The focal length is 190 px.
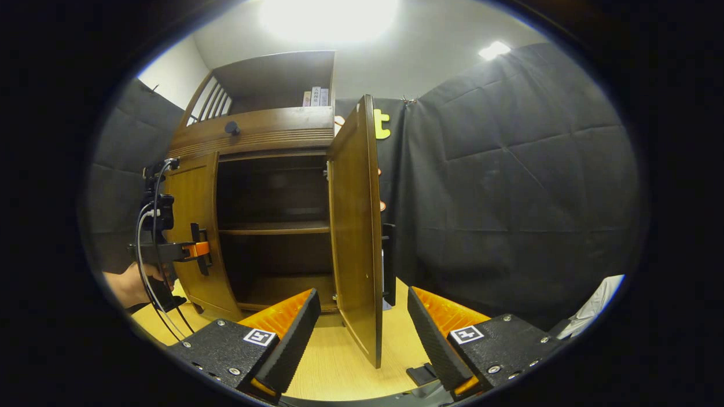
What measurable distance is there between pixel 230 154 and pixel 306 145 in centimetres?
19.3

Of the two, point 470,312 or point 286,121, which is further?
point 286,121

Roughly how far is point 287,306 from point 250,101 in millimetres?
923

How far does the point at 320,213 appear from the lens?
70.5 centimetres

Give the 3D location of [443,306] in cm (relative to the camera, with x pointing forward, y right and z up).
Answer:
(10.3, 5.7, -8.1)

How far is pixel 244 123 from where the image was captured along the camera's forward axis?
35.3 centimetres

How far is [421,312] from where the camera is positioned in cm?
10.2

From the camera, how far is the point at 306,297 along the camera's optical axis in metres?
0.131

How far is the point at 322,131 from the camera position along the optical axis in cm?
40.4

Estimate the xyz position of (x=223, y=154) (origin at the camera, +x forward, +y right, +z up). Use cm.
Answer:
(33.9, -32.9, 13.5)

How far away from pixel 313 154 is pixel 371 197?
0.289 m

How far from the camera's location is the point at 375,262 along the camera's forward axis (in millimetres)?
173

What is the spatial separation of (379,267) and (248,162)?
1.393 ft

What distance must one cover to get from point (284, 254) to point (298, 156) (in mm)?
487

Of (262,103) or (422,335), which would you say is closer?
(422,335)

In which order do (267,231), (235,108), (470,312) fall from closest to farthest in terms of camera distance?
1. (470,312)
2. (267,231)
3. (235,108)

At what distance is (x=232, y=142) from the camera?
34.5 centimetres

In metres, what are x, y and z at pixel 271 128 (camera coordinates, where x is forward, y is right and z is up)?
(0.372, -0.214, 0.203)

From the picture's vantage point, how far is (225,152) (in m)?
0.340

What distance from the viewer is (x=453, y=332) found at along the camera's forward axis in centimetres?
6.5

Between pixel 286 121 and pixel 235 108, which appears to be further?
pixel 235 108

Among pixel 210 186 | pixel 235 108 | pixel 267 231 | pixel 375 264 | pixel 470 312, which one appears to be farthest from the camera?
pixel 235 108

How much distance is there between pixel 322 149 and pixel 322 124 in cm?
7.4
